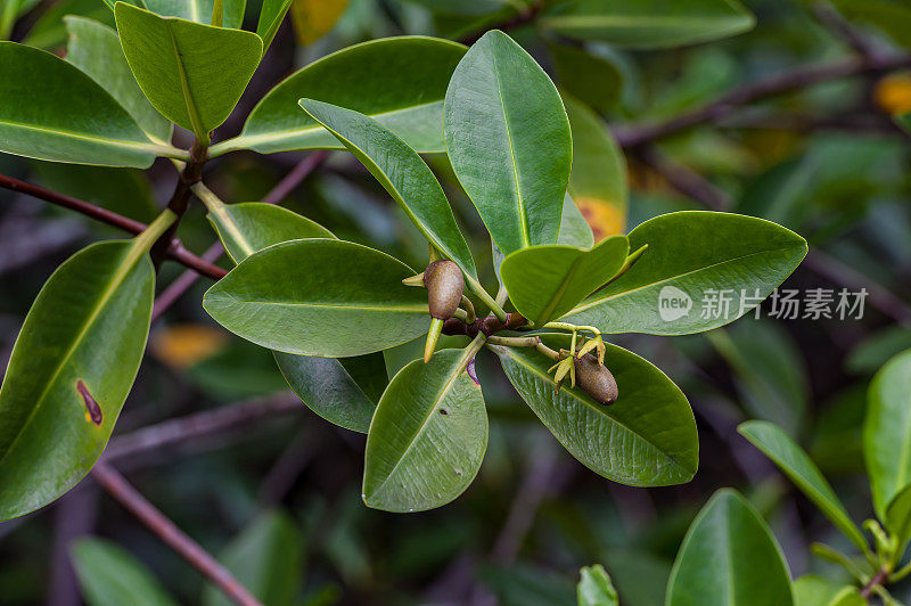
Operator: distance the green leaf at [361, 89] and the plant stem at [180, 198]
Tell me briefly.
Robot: I get 9.5 centimeters.
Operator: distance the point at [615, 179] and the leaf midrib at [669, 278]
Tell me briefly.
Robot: I get 25.5 centimeters.
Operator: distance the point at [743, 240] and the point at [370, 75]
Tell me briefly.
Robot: I get 18.5 centimeters.
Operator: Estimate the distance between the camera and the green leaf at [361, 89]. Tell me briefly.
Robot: I'd estimate 57.4 centimeters.
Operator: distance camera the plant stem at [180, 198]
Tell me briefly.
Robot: 54.9 centimeters from the camera.
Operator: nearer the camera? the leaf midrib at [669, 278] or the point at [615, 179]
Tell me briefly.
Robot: The closer one is the leaf midrib at [669, 278].
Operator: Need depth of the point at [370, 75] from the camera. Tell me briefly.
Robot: Roughly 57.3 centimeters.
